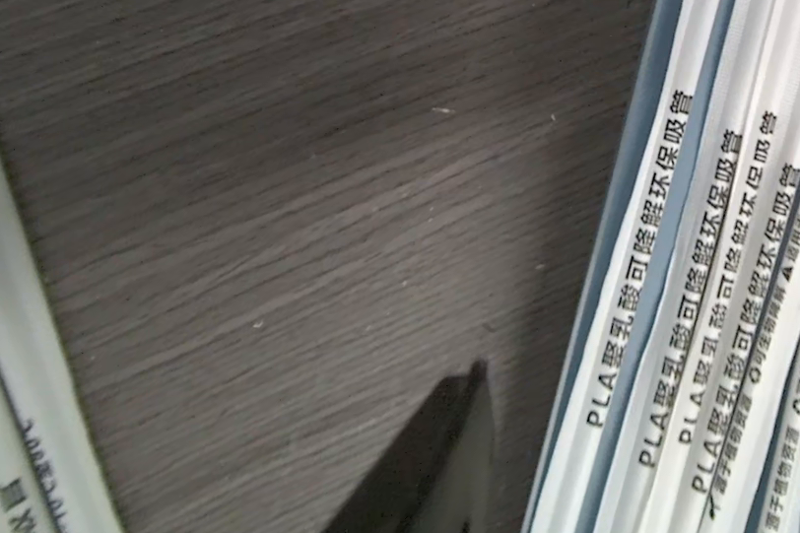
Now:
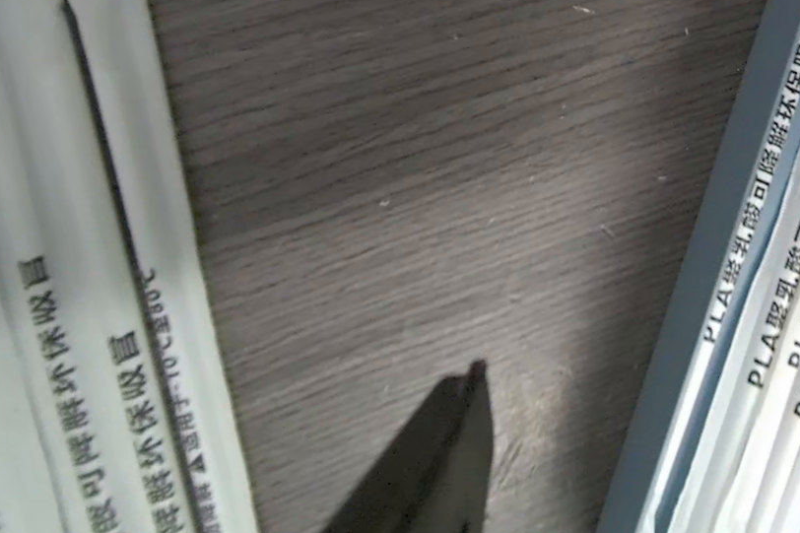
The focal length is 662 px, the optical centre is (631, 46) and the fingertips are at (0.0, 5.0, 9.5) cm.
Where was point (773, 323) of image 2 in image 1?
[661, 402]
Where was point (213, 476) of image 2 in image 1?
out of view
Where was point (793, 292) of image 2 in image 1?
[679, 369]
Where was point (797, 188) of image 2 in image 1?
[678, 265]
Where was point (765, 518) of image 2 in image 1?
out of view
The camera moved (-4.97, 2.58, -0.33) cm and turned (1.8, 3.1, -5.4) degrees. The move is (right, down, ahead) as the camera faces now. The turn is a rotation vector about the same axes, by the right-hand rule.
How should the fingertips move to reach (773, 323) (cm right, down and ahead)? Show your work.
Match in image 1: (661, 402)
Lens distortion: small
With the camera's turn undone = (661, 402) rotated by (-1.8, -3.1, 5.4) degrees = (590, 429)
Parallax in x = 590 - 773 = -183 px
Pixels from centre = 590 - 631 = -41 px
Depth = (focal length * move right - pixels from centre * move ahead) / parallax = (662 * (-4.97) - (-41) * (-0.33)) / (-183) = (-3290.14 - 13.53) / (-183) = -3303.67 / (-183) = 18.1 cm
Right of the camera ~ 3.9 cm
Down from the camera ~ 7.1 cm
Offset = (right, down, depth) - fingertips = (3.9, 7.1, 18.1) - (0.0, 5.0, 9.5) = (3.9, 2.1, 8.6) cm
Would the fingertips close on that exact spot? no
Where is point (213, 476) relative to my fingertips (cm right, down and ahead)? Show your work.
Match in image 1: out of view, so can't triangulate
Depth by eye ~ 15.3 cm
Right of the camera ~ -9.7 cm
Down from the camera ~ 9.3 cm
Offset = (right, down, depth) - fingertips = (-9.7, 9.3, 15.3) - (0.0, 5.0, 9.5) = (-9.7, 4.3, 5.8) cm
Would the fingertips close on that exact spot? no
